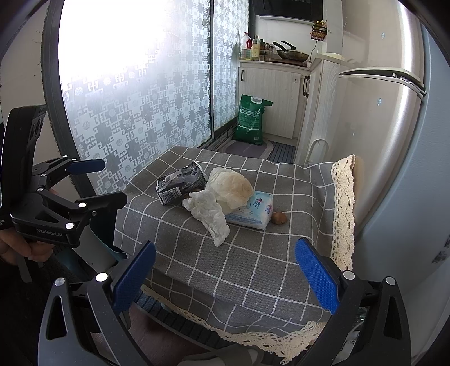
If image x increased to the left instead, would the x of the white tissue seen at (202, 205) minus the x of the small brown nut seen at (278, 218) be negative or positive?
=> positive
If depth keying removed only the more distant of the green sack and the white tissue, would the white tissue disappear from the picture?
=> no
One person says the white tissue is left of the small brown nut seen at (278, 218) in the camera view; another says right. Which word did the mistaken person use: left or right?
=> right
